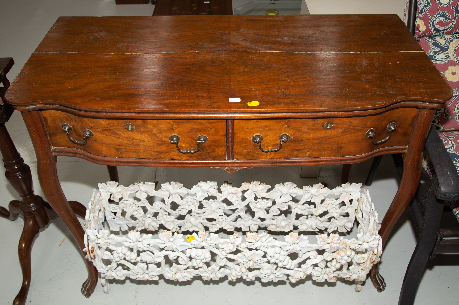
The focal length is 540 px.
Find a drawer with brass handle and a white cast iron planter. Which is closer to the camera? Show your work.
Drawer with brass handle: pixel (138, 136), depth ~ 134.0 cm
White cast iron planter: pixel (229, 218), depth ~ 166.2 cm
Comparison: 134.0 < 166.2
Closer to the camera: drawer with brass handle
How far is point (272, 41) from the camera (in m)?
1.483
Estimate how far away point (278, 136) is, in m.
1.337
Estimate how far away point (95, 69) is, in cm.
138.4
